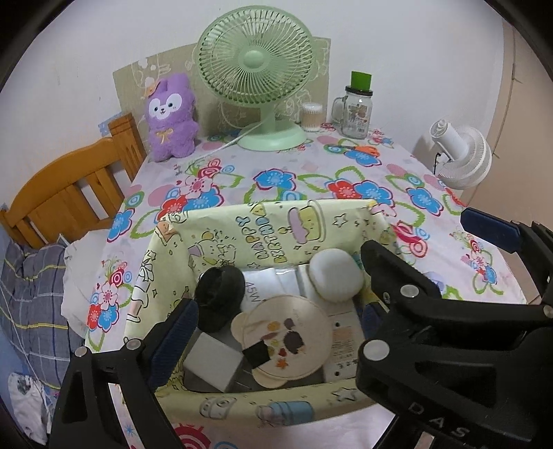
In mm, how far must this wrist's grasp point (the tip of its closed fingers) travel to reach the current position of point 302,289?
72

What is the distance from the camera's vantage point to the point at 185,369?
0.15 meters

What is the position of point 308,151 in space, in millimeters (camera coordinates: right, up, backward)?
(66, 200, -439)

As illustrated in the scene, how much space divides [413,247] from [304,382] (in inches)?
9.20

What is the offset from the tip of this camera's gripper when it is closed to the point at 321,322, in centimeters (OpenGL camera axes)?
(3.5, -3.2, -3.2)

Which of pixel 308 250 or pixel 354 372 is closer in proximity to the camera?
pixel 354 372

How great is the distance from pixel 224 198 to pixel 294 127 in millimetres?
294

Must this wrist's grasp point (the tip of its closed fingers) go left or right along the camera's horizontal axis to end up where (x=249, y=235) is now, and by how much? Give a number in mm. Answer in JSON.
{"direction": "left", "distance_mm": 25}

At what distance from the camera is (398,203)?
0.32 metres

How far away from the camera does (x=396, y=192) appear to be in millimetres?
342

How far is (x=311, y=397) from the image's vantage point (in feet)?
0.28

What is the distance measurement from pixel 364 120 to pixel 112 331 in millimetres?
655

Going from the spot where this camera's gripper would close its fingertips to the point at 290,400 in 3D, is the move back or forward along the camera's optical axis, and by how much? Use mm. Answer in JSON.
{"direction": "back", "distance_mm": 44}

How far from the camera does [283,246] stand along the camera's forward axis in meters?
0.20

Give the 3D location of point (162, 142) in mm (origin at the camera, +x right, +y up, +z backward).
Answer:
(-275, 235, -410)

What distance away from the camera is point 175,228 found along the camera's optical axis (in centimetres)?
17.5

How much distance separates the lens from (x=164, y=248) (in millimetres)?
162

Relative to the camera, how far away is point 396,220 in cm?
29.4

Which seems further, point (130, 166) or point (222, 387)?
point (130, 166)

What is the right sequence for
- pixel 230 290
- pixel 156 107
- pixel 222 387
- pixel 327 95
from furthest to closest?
pixel 327 95 → pixel 156 107 → pixel 230 290 → pixel 222 387

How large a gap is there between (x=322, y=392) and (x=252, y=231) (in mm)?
138

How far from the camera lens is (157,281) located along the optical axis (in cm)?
14.4

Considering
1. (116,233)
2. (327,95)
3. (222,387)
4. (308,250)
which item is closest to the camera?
(222,387)

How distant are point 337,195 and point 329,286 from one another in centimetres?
20.0

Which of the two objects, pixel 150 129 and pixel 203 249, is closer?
pixel 203 249

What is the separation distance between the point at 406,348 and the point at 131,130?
646 mm

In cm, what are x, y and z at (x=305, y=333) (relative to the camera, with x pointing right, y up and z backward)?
(2.2, -7.3, -15.8)
